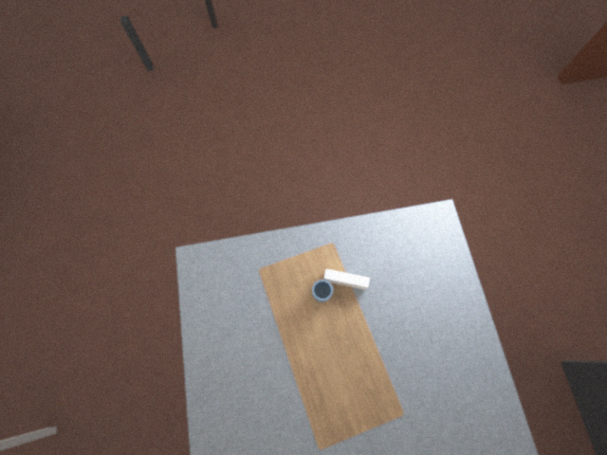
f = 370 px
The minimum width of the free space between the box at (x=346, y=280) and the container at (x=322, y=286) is 0.9 centimetres.
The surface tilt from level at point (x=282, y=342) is 3 deg.
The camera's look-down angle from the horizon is 71 deg.
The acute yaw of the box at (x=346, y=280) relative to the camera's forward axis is 77 deg.
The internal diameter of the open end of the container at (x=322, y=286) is 5.0 centimetres.
